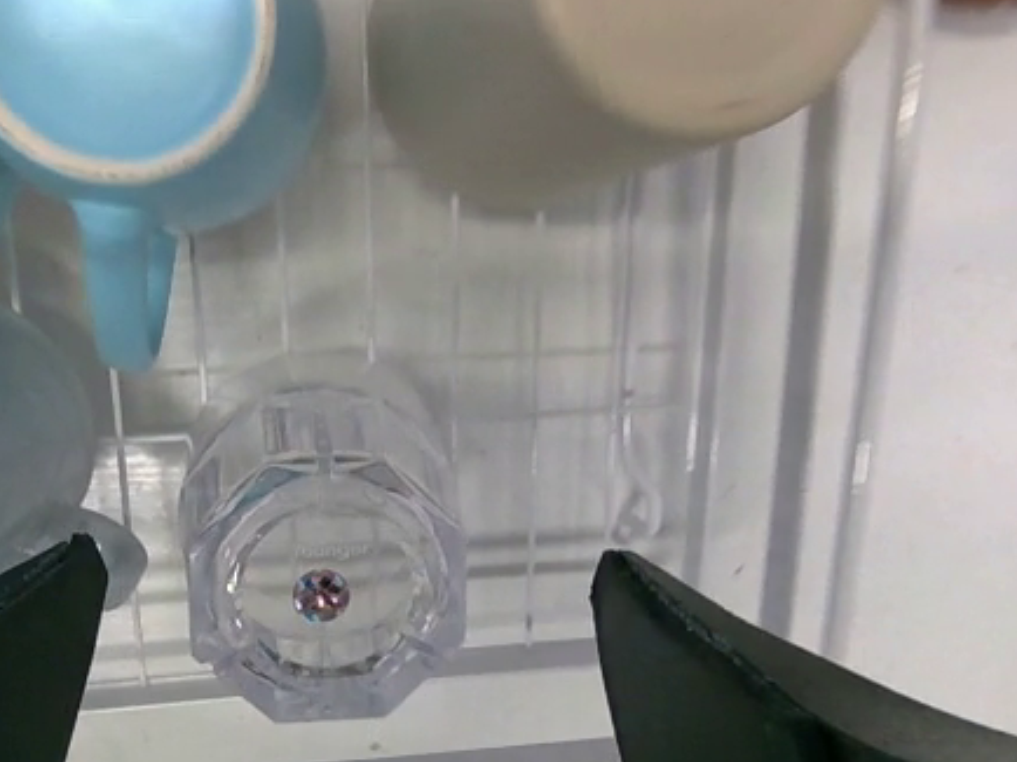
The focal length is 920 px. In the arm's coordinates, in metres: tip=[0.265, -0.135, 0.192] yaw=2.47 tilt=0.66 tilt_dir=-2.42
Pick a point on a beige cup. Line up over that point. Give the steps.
Beige cup: pixel (570, 38)
Where the gripper would land: (325, 478)
Gap right in the picture ~ 0.034 m
Gap up in the picture ~ 0.082 m
Picture right, in the arm's axes = (cos(yaw), sin(yaw)) = (cos(2.47), sin(2.47)) = (-0.783, 0.622)
Picture up, in the arm's axes = (-sin(yaw), cos(yaw)) = (-0.622, -0.783)
Move = gap right * picture right + gap up * picture up = 0.034 * (-0.783, 0.622) + 0.082 * (-0.622, -0.783) = (-0.078, -0.043) m
Goal = tip + move = (0.265, -0.135) + (-0.078, -0.043) = (0.187, -0.178) m
Length of the move = sqrt((-0.078)**2 + (-0.043)**2) = 0.089 m
Lined up to begin with (within 0.02 m)? 0.089 >= 0.02, so no
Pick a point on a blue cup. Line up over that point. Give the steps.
Blue cup: pixel (134, 33)
Where the gripper would land: (325, 478)
Gap right in the picture ~ -0.034 m
Gap up in the picture ~ 0.085 m
Picture right, in the arm's axes = (cos(yaw), sin(yaw)) = (cos(2.47), sin(2.47)) = (-0.783, 0.622)
Picture up, in the arm's axes = (-sin(yaw), cos(yaw)) = (-0.622, -0.783)
Move = gap right * picture right + gap up * picture up = -0.034 * (-0.783, 0.622) + 0.085 * (-0.622, -0.783) = (-0.026, -0.088) m
Goal = tip + move = (0.265, -0.135) + (-0.026, -0.088) = (0.239, -0.223) m
Length of the move = sqrt((-0.026)**2 + (-0.088)**2) = 0.092 m
Lined up to begin with (within 0.02 m)? 0.092 >= 0.02, so no
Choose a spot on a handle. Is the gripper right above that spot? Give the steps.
Handle: pixel (130, 252)
Where the gripper would land: (325, 478)
Gap right in the picture ~ -0.040 m
Gap up in the picture ~ 0.049 m
Picture right, in the arm's axes = (cos(yaw), sin(yaw)) = (cos(2.47), sin(2.47)) = (-0.783, 0.622)
Picture up, in the arm's axes = (-sin(yaw), cos(yaw)) = (-0.622, -0.783)
Move = gap right * picture right + gap up * picture up = -0.040 * (-0.783, 0.622) + 0.049 * (-0.622, -0.783) = (0.001, -0.063) m
Goal = tip + move = (0.265, -0.135) + (0.001, -0.063) = (0.266, -0.198) m
Length of the move = sqrt(0.001**2 + (-0.063)**2) = 0.063 m
Lined up (within 0.02 m)? 0.063 >= 0.02, so no
